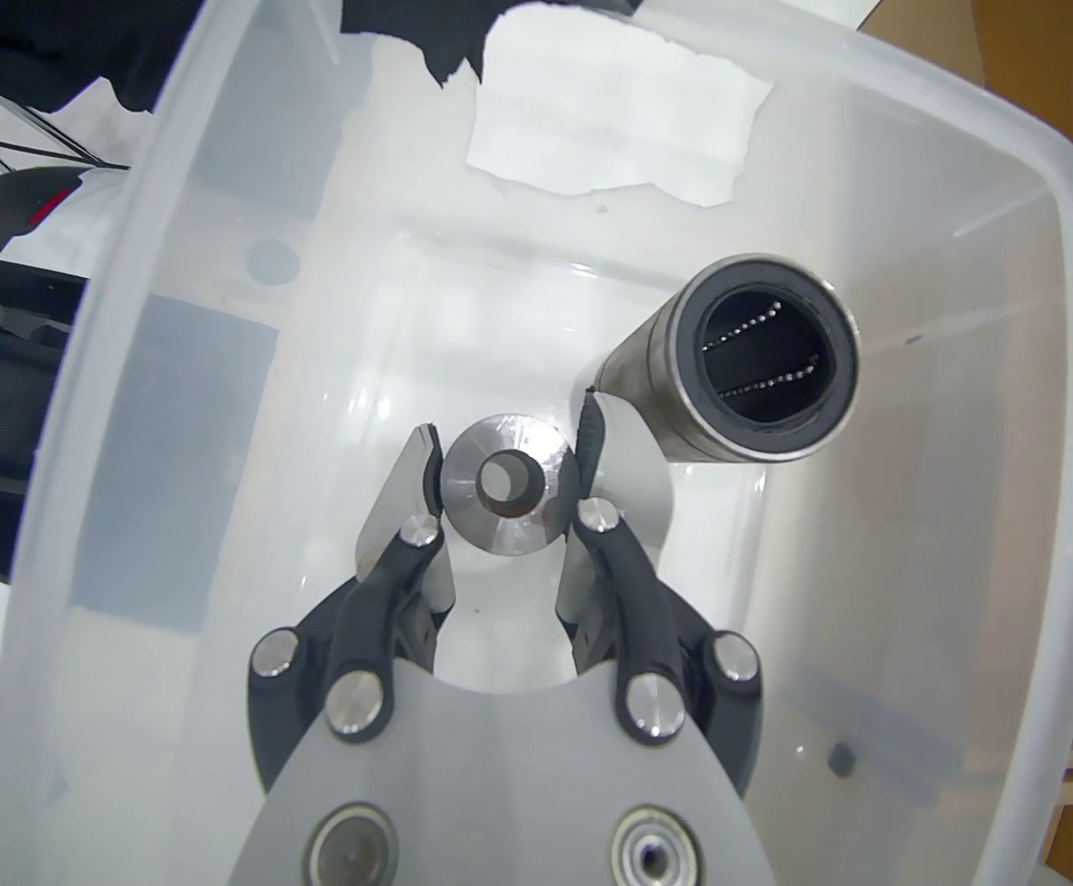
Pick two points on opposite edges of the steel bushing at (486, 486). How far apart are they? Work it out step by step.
Actual span ≈ 3.4 cm
Edges: (440, 490), (568, 480)
Span in the image = sqrt((568 - 440)^2 + (490 - 480)^2) = 128 px
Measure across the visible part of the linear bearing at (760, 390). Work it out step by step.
Actual span ≈ 4.9 cm
Edges: (673, 296), (815, 449)
Span in the image = sqrt((815 - 673)^2 + (449 - 296)^2) = 209 px
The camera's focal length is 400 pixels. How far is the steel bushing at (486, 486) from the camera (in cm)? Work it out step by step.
Depth = focal length * actual span / span in the image = 400 * 3.4 / 128 = 10.6 cm
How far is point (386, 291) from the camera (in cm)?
16.1
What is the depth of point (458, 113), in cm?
10.8
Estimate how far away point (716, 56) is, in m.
0.08
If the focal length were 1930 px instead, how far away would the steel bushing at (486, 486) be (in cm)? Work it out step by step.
Depth = focal length * actual span / span in the image = 1930 * 3.4 / 128 = 51.3 cm
